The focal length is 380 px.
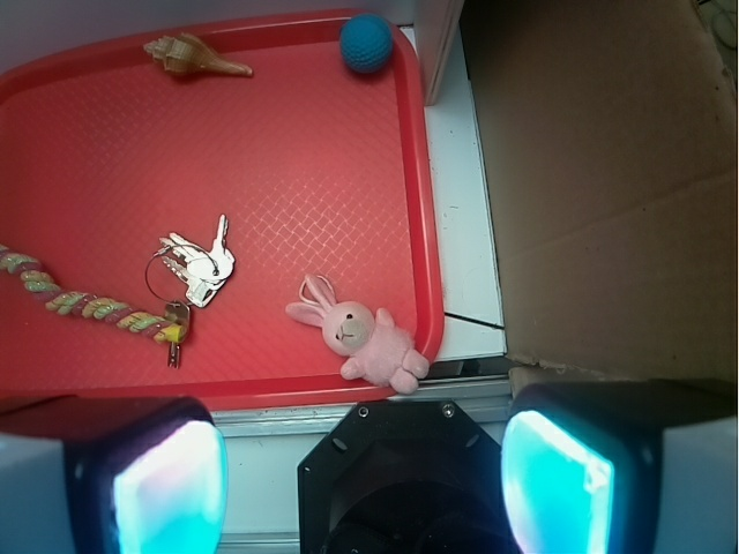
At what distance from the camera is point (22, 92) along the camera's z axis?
0.306 metres

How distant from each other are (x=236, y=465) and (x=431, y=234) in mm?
225

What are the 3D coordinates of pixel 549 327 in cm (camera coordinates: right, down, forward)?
(11.3, 2.6, 21.4)

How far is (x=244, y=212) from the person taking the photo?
0.292m

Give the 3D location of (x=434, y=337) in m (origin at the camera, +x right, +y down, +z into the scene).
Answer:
(0.060, 0.039, 0.273)

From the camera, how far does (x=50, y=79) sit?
302mm

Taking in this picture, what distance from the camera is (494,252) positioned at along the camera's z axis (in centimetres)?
28.7

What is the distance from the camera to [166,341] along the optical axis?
0.922 feet

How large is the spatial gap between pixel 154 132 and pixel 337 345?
226 mm

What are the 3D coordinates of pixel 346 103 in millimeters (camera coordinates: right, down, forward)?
(-3, -142, 298)

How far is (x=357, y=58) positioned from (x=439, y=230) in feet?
0.471

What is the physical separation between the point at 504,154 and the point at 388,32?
0.128 meters

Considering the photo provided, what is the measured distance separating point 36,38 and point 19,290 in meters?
0.206

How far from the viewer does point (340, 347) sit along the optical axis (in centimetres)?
25.8

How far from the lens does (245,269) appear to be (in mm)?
288

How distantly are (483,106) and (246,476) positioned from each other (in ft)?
1.077

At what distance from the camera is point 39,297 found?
27.7 centimetres

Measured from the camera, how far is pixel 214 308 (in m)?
0.286
